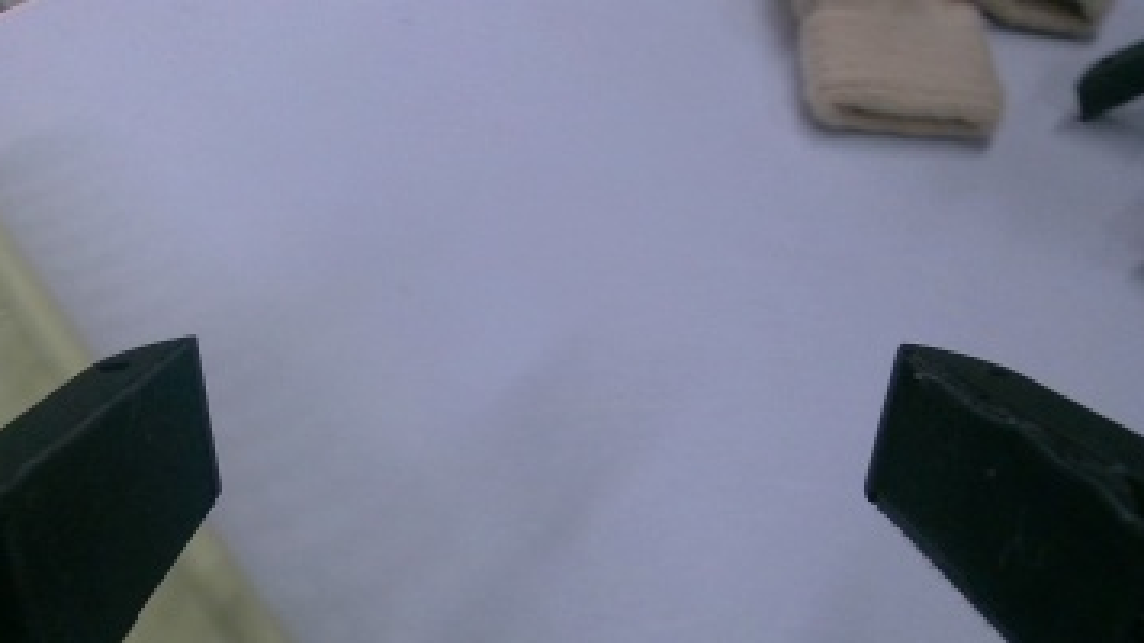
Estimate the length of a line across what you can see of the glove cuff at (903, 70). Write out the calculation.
Physical span ~ 7.6 cm
Opposite edges: (798, 70), (994, 70)
Span in the image = 994 - 798 = 196 px
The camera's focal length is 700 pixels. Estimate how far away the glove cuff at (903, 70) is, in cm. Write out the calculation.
Depth = focal length * physical span / span in the image = 700 * 7.6 / 196 = 27.1 cm
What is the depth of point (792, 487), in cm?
20.8
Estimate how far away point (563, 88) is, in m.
0.29
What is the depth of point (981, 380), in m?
0.07
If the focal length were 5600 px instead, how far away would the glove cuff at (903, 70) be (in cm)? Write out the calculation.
Depth = focal length * physical span / span in the image = 5600 * 7.6 / 196 = 217.1 cm
